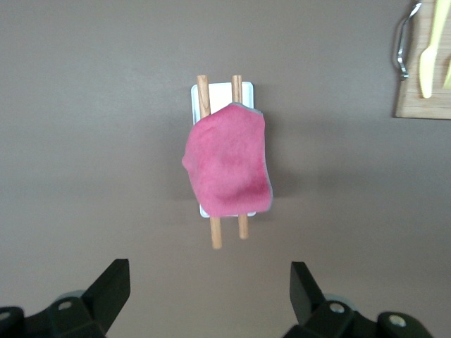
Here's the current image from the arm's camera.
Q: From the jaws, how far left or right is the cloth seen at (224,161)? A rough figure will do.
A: right: 5mm
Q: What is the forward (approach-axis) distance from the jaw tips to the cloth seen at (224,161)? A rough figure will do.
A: about 213mm
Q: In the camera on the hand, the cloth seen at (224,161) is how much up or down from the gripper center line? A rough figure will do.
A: up: 58mm
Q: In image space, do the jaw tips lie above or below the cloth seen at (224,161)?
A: below
